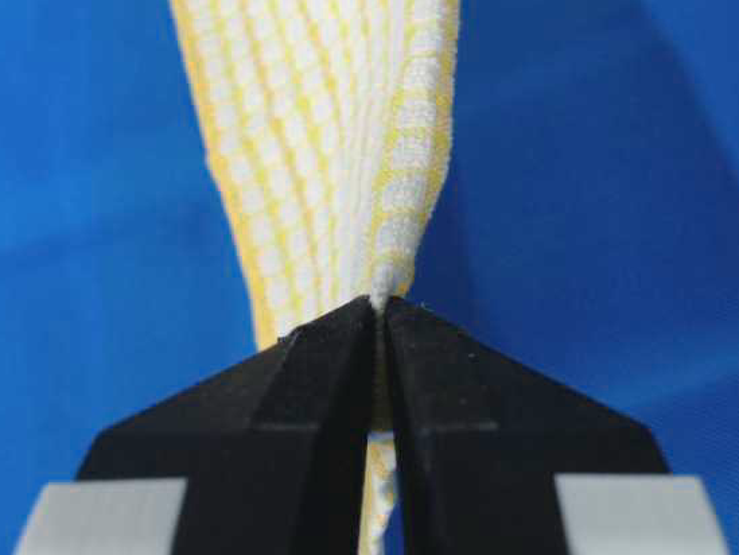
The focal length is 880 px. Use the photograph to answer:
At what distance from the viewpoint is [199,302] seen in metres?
0.320

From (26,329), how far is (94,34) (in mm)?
142

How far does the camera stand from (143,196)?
0.350m

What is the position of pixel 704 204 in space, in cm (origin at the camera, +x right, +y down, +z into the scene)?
(10.9, -2.4, 28.2)

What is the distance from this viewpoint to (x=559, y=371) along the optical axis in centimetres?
27.4

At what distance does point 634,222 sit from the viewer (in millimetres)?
288

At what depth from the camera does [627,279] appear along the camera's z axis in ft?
0.921

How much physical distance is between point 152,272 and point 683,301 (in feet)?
0.627

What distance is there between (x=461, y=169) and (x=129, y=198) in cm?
13.5

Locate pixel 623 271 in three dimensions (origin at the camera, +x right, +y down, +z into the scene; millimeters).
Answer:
(83, -2, 282)

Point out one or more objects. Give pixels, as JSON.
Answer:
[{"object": "towel", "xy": [327, 104]}]

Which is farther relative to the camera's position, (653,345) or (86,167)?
(86,167)

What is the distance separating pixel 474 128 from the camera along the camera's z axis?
31.9 centimetres

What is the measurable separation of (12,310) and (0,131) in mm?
95

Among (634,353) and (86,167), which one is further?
(86,167)

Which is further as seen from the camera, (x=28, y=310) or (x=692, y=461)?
(x=28, y=310)

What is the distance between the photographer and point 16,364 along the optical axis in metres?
0.343

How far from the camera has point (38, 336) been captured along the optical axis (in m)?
0.344
